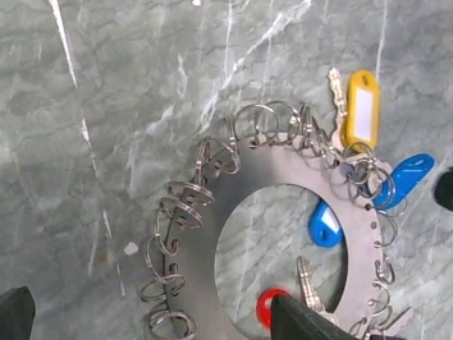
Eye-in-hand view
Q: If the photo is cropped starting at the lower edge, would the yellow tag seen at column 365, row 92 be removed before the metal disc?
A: no
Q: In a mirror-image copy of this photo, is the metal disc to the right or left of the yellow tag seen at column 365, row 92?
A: right
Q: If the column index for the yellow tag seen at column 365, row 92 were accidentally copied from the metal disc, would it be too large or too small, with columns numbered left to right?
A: too small
